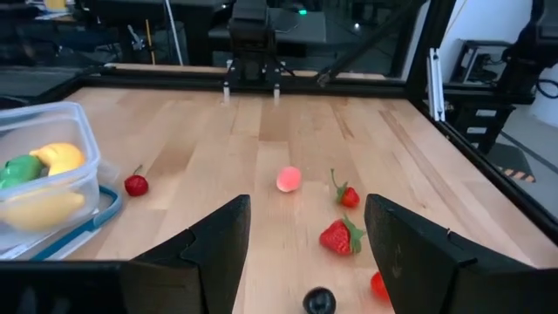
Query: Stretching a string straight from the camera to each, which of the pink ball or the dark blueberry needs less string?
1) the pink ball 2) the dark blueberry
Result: 2)
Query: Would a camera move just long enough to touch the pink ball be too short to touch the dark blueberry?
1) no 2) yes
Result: 1)
